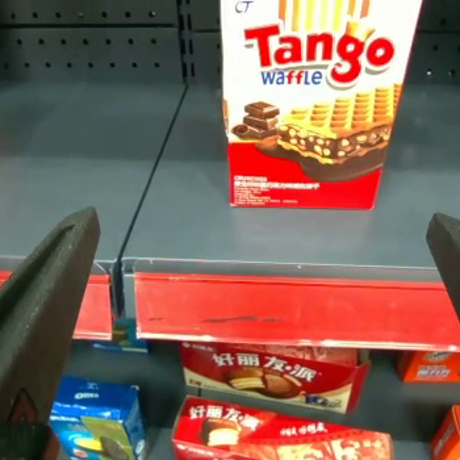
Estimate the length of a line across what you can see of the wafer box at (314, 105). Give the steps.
Real span ≈ 10.3 cm
Edges: (222, 105), (398, 105)
Span in the image = 398 − 222 = 176 px
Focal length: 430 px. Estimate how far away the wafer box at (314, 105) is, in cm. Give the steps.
Depth = focal length × real span ÷ span in the image = 430 × 10.3 ÷ 176 = 25.2 cm
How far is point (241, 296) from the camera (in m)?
0.254
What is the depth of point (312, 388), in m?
0.593
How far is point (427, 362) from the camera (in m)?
0.622
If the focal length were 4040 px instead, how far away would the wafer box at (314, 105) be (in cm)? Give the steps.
Depth = focal length × real span ÷ span in the image = 4040 × 10.3 ÷ 176 = 236.4 cm
